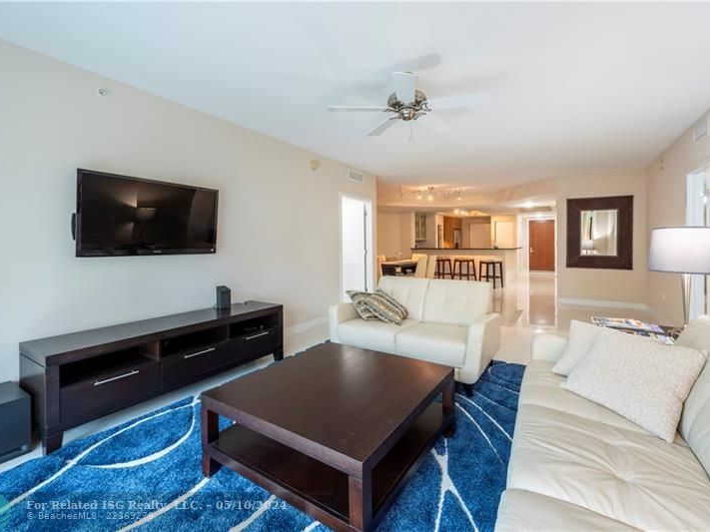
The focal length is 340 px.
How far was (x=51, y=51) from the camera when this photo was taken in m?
2.45

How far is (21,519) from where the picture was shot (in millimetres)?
1544

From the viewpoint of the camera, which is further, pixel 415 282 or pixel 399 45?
pixel 415 282

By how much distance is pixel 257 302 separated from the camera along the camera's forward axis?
3707 mm

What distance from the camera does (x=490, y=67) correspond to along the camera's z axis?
8.31 ft

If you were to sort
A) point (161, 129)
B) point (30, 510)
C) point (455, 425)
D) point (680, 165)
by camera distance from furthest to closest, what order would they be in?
point (680, 165)
point (161, 129)
point (455, 425)
point (30, 510)

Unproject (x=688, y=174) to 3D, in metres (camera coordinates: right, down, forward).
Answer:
(3.90, -1.07, 3.79)

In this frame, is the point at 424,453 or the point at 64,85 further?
the point at 64,85

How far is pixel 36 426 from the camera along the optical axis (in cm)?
225

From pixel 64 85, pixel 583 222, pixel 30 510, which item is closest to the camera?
pixel 30 510

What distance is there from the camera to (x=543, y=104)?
3163 millimetres

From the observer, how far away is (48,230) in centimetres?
251

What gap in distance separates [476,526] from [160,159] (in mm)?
3526

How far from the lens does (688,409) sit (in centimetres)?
132

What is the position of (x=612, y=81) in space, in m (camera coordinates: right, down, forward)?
(2.13, -1.52, 2.70)

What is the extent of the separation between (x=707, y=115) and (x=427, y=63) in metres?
3.13

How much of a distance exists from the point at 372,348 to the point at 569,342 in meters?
1.64

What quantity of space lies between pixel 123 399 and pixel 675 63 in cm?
461

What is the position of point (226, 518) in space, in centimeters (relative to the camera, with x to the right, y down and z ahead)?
(-55, 110, 150)

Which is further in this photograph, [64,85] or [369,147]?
[369,147]

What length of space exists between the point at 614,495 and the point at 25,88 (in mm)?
3848

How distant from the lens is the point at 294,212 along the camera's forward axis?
4563 millimetres

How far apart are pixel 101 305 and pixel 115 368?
0.68 m
